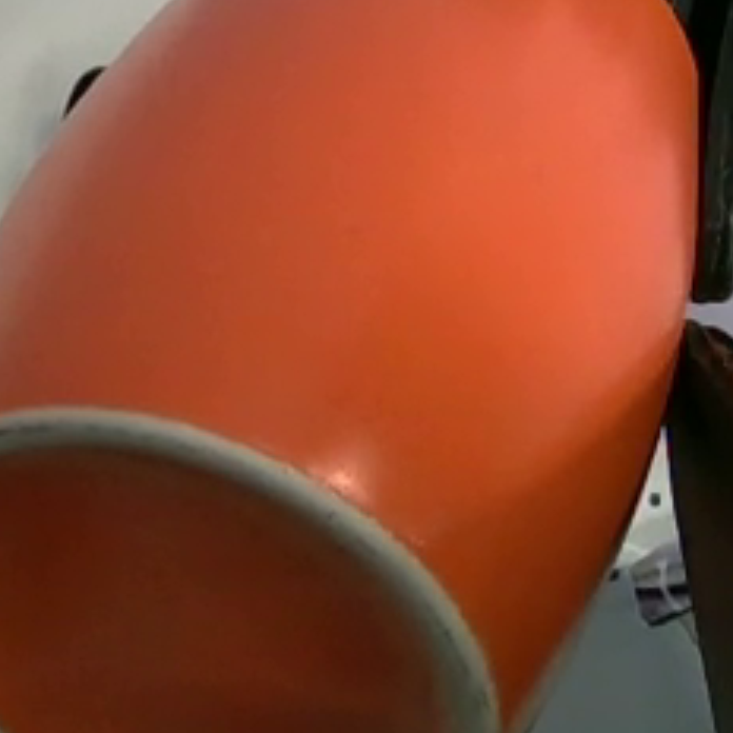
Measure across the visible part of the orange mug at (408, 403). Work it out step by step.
True size ~ 6.5 cm
Edges: (14, 206), (630, 514)
Size in pixels = sqrt((630 - 14)**2 + (514 - 206)**2) = 689 px
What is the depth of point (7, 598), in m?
0.11
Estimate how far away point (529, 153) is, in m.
0.12
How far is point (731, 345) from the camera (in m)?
0.13
